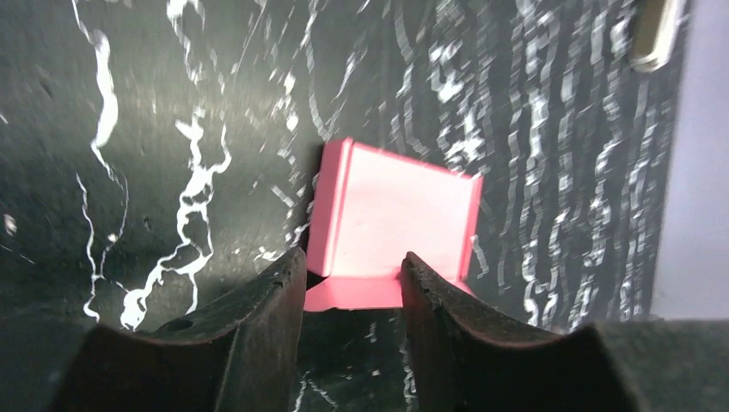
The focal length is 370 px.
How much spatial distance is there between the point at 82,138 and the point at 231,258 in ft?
0.302

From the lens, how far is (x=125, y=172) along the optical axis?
0.177 m

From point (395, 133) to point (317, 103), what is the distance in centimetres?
6.4

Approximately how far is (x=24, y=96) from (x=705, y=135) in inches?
31.97

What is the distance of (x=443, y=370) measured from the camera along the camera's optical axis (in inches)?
2.88

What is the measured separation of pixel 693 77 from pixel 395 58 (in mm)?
611

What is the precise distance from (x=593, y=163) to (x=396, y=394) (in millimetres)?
358

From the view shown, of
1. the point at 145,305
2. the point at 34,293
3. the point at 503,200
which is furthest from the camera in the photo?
the point at 503,200

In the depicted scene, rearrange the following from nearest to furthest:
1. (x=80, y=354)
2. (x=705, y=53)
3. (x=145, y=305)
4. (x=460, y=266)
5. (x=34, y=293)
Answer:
(x=80, y=354) < (x=34, y=293) < (x=145, y=305) < (x=460, y=266) < (x=705, y=53)

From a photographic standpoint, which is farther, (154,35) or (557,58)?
(557,58)

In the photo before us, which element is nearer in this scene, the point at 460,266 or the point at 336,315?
the point at 336,315

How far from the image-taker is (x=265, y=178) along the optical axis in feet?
0.714

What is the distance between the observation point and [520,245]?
14.88 inches

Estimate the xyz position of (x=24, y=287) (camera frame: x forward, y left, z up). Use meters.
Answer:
(0.161, 0.147, -0.034)

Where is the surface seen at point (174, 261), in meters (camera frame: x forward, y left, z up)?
(0.195, 0.096, -0.027)

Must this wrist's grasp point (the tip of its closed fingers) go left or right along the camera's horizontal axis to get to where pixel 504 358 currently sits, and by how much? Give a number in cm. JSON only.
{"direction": "right", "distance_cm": 2.0}

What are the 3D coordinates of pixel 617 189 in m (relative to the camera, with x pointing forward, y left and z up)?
(0.494, -0.349, 0.027)

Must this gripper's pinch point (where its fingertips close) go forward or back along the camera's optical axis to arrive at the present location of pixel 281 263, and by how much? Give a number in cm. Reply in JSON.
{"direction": "back", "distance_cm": 2.7}

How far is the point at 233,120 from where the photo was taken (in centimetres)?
20.3

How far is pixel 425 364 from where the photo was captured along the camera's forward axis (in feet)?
0.301

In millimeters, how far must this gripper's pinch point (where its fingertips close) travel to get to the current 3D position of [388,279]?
103

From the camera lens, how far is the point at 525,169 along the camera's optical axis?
0.366 metres

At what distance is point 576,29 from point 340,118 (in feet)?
1.017

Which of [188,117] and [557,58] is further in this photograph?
[557,58]

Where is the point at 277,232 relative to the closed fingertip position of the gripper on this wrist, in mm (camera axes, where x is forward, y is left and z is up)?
(77, 47, 4)

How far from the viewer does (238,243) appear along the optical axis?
21.3 centimetres

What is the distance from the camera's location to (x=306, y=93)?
0.737 ft
